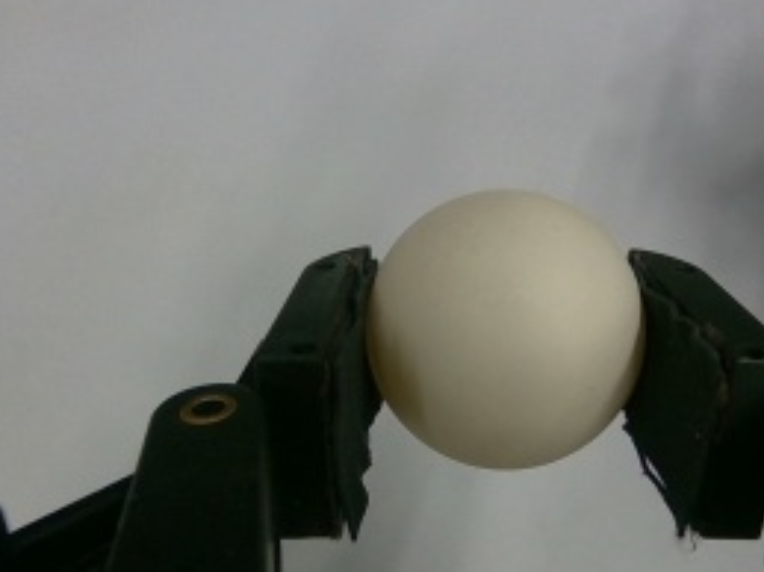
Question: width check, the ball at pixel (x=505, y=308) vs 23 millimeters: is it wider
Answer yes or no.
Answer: yes

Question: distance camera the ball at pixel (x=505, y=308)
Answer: 72 millimeters

